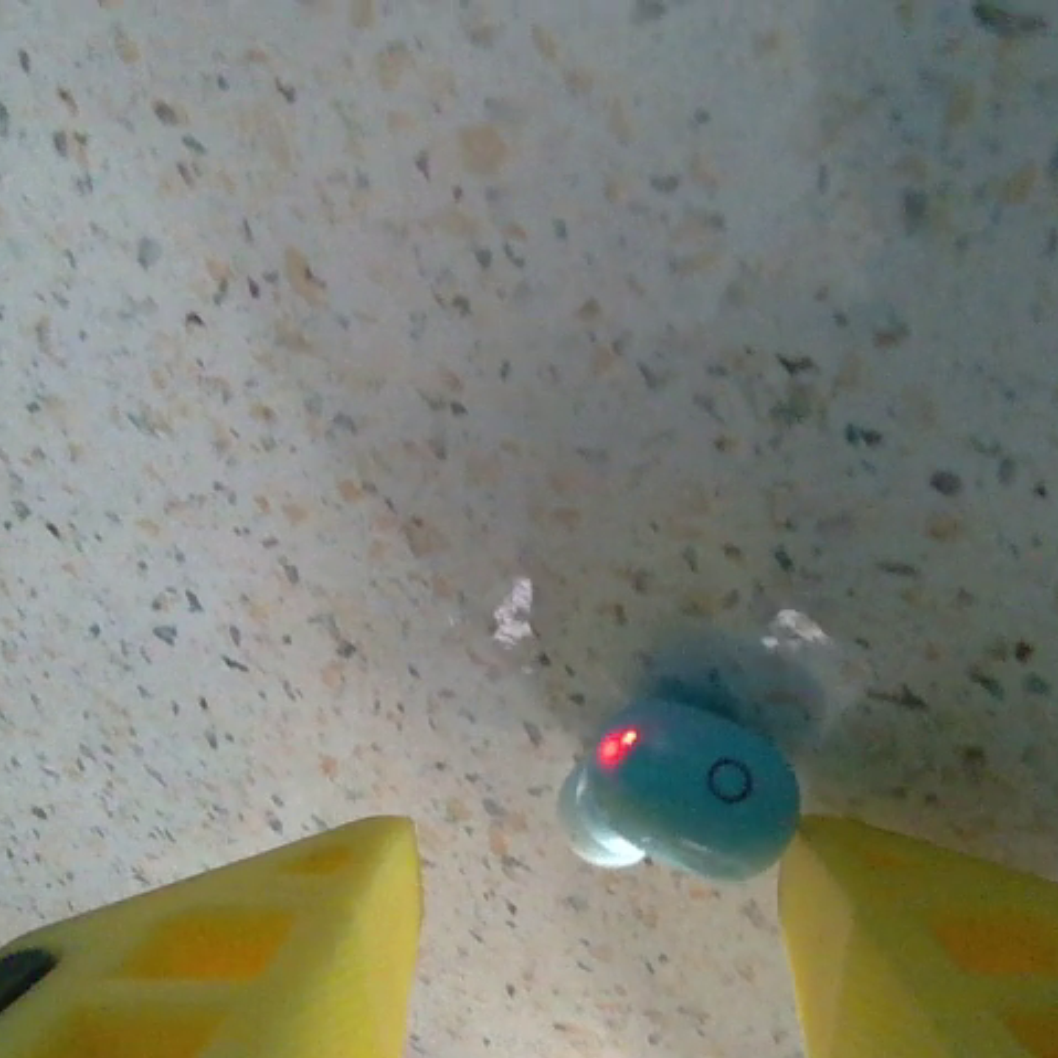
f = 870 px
[request] The teal earbud length?
[reply] The real-world length of the teal earbud comes to approximately 2.6 cm.
[request] Before I do anything, I need to know how wide the teal earbud is.
[reply] A grasp on the teal earbud requires a jaw opening of about 1.7 cm.
